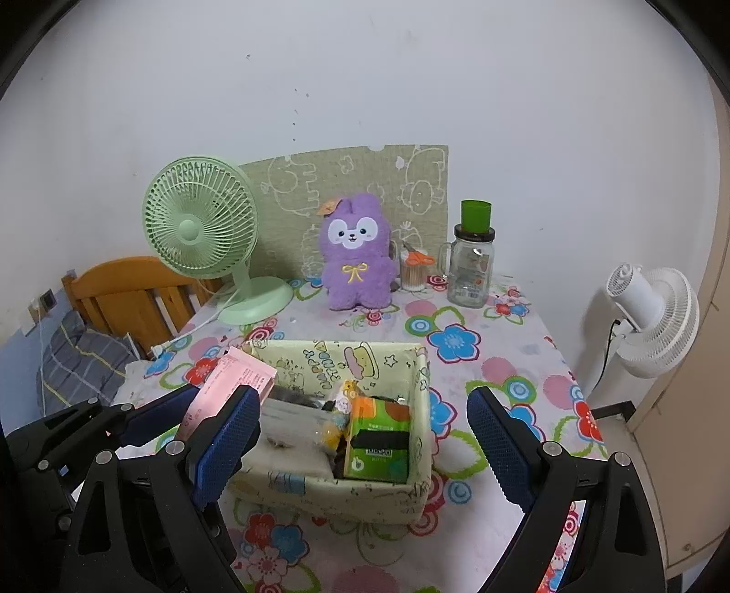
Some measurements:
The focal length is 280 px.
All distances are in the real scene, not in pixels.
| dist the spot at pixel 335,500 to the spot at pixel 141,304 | 901 mm. |
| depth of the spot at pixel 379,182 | 513 mm. |
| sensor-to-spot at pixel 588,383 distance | 569 mm. |
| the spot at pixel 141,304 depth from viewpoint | 706 mm. |
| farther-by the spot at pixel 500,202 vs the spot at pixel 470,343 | 97 mm. |
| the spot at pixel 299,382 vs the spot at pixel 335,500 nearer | The spot at pixel 335,500. |
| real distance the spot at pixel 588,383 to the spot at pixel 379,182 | 745 mm. |
